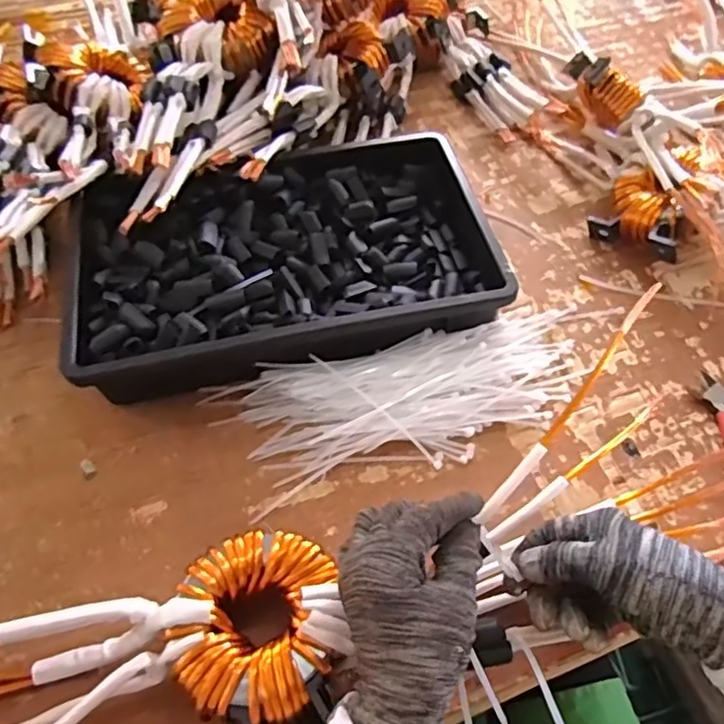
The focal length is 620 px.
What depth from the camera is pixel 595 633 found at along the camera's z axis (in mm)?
352

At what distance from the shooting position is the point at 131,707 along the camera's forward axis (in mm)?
397

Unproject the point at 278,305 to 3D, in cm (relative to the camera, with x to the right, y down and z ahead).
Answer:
(-7.1, -4.9, 56.8)

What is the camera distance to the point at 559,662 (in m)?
0.393

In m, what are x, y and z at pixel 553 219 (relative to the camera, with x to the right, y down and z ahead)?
(0.215, -0.158, 0.677)

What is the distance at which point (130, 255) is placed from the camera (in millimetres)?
598

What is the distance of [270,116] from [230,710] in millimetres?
523

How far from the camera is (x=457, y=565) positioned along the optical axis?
33.4cm

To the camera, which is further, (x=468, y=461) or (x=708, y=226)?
(x=708, y=226)

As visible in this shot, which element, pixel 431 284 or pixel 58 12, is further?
pixel 58 12

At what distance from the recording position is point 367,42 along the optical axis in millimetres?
723

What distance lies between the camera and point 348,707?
322 mm

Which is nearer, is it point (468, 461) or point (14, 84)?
point (468, 461)

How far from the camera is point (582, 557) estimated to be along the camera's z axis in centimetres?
34.0

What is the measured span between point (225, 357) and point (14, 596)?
22.3 centimetres

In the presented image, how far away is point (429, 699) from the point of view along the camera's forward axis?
30.1 cm

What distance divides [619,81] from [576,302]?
0.807 feet

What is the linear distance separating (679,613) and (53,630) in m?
0.380

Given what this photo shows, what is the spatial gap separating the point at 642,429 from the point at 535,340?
12.6 centimetres

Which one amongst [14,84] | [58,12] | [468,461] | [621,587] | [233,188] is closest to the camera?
[621,587]

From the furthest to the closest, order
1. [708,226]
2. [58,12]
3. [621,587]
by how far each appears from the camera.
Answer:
[58,12] → [708,226] → [621,587]

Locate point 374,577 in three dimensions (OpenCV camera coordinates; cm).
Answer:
(0.8, 11.3, 31.7)

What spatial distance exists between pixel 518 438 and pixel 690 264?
28.6 centimetres
